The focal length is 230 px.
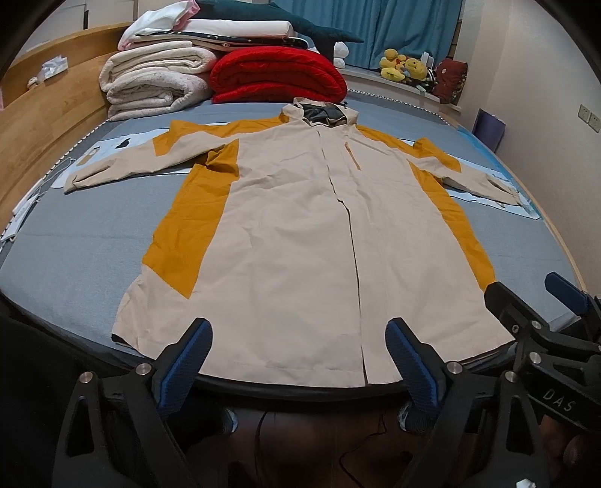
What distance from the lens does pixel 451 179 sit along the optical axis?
0.513 meters

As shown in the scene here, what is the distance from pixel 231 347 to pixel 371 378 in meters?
0.154

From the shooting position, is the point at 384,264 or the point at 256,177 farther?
the point at 256,177

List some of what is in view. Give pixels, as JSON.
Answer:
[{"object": "thin cable", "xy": [258, 432]}, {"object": "blue-grey bed", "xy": [70, 263]}]

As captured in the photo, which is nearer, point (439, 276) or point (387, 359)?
point (387, 359)

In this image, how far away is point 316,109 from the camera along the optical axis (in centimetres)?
66.7

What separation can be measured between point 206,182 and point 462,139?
1.324 m

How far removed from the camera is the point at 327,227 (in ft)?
1.123

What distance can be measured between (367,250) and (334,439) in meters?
0.485

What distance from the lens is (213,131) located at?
556 mm

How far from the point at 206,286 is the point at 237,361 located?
0.347 feet

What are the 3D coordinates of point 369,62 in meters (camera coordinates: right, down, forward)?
(0.619, -1.683, 1.419)

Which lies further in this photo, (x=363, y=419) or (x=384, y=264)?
(x=363, y=419)

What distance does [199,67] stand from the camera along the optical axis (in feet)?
2.166

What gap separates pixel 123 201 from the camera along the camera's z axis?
38.0 cm

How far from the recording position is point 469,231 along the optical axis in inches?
15.28

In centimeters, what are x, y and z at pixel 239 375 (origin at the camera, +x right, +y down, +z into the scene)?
(-6.2, 12.4, 21.0)

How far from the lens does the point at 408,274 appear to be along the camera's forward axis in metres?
0.307
